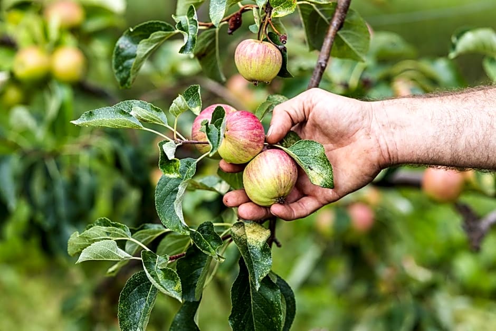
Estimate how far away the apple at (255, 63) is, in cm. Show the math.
Opposite edges: (234, 60), (282, 60)
True size ≈ 4.6 cm
Size in pixels = 282 - 234 = 48 px
Focal length ≈ 1390 px
Distance = focal length · true size / size in pixels = 1390 · 4.6 / 48 = 133.2 cm
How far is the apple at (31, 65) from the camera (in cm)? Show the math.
Opposite edges: (13, 63), (50, 63)
True size ≈ 5.4 cm
Size in pixels = 50 - 13 = 37 px
Distance = focal length · true size / size in pixels = 1390 · 5.4 / 37 = 202.9 cm
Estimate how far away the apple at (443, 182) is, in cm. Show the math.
Opposite edges: (421, 183), (464, 183)
True size ≈ 6.1 cm
Size in pixels = 464 - 421 = 43 px
Distance = focal length · true size / size in pixels = 1390 · 6.1 / 43 = 197.2 cm
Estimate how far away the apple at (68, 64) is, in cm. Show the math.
Opposite edges: (68, 45), (68, 82)
True size ≈ 5.4 cm
Size in pixels = 82 - 45 = 37 px
Distance = focal length · true size / size in pixels = 1390 · 5.4 / 37 = 202.9 cm
